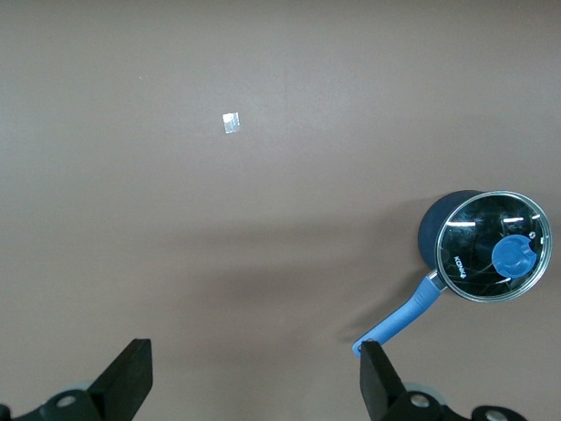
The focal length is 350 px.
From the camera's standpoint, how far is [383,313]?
621 millimetres

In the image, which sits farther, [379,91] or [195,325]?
[195,325]

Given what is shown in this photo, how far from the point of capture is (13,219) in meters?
0.595

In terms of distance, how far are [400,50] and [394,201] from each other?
0.239 metres

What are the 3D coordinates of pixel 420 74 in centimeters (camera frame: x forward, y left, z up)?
(56.2, -22.4, 21.7)

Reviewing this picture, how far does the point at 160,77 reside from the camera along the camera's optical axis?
1.845 ft

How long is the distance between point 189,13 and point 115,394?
57.3 centimetres

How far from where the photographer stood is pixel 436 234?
0.531 m

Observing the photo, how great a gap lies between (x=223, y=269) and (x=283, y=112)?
28.1 centimetres

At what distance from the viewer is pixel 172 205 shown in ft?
1.941

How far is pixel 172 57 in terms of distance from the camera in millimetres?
558

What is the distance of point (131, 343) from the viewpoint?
0.486 ft

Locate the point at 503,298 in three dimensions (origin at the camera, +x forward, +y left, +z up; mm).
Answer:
(534, -341, -134)

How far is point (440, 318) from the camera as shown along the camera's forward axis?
62.2cm

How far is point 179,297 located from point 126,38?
431 millimetres

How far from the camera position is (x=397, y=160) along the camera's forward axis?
1.911 ft

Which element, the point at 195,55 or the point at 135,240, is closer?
the point at 195,55

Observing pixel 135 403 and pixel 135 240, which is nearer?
pixel 135 403

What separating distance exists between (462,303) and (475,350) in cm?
9.4

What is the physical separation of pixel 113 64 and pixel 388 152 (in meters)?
0.463

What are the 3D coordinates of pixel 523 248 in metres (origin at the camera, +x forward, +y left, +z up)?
(0.482, -0.334, -0.053)
